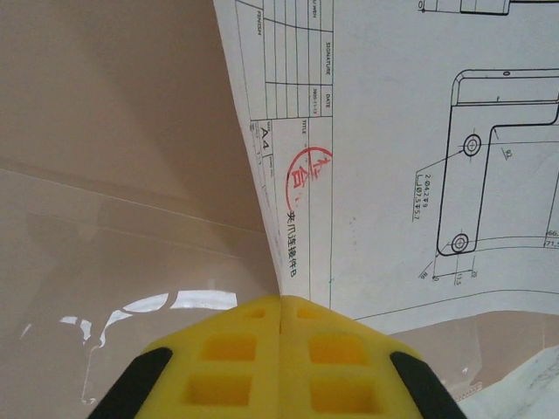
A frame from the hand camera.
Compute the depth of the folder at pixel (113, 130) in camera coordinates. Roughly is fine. About 10 cm.
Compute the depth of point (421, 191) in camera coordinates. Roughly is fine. About 13 cm.
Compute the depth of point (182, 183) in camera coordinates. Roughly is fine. About 10 cm.
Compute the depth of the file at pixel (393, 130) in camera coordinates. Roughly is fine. About 12 cm.
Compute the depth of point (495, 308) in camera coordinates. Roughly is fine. About 16 cm.
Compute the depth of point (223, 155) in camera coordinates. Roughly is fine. About 11 cm.
